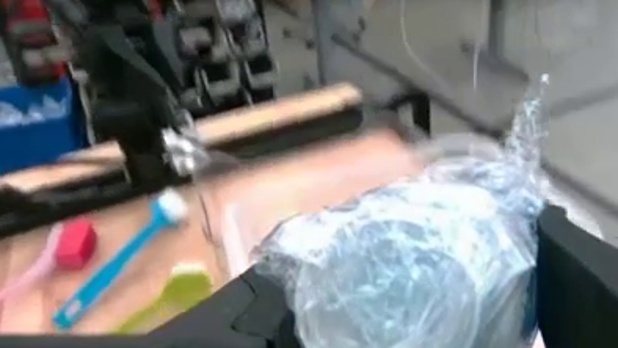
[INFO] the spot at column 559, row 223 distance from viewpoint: 4 inches
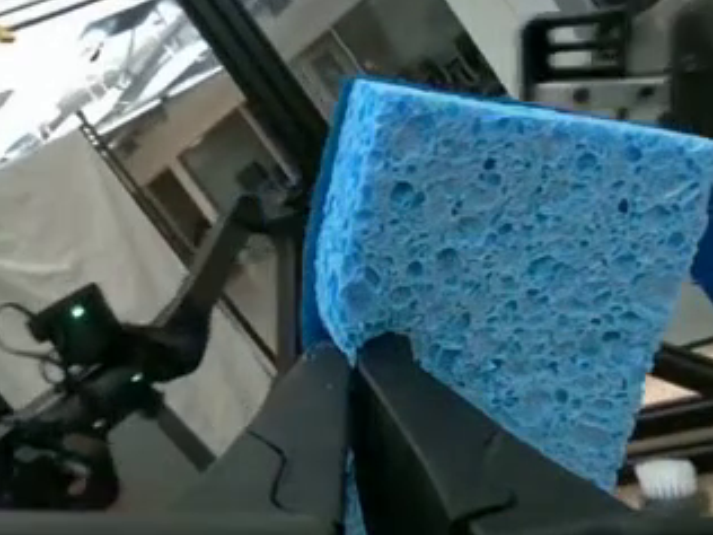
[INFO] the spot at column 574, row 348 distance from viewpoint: 5 inches
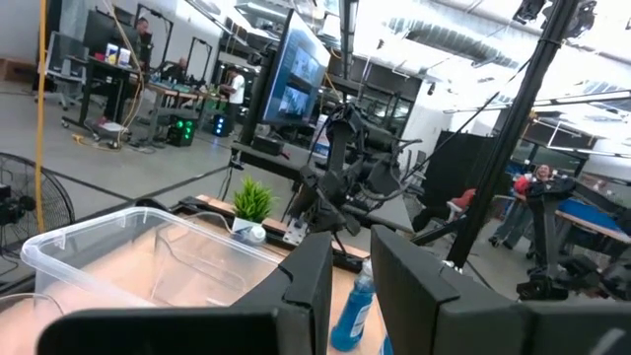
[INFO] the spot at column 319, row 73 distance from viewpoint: 69 inches
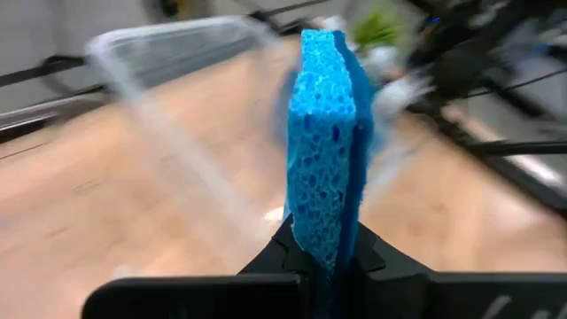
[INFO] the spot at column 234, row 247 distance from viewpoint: 13 inches
